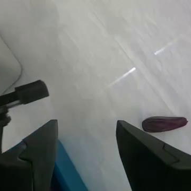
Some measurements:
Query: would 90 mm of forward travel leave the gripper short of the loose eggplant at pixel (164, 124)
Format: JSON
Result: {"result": true}
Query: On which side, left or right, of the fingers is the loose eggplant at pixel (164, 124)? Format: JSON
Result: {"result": "right"}
